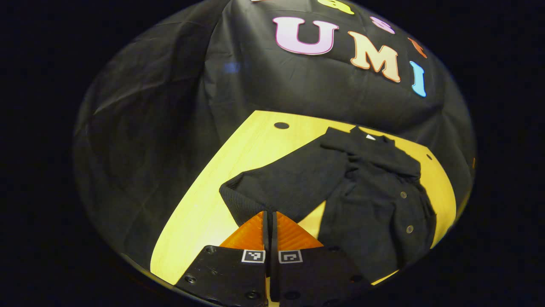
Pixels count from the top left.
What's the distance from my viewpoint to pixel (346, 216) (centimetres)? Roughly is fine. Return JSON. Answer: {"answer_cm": 17}
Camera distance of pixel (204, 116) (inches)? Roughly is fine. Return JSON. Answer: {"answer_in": 24}
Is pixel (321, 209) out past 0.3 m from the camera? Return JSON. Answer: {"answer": false}
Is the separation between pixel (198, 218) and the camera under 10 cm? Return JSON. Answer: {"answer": false}
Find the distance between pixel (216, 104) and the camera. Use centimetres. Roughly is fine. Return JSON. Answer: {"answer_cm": 64}
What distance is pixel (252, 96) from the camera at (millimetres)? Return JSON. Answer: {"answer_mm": 619}
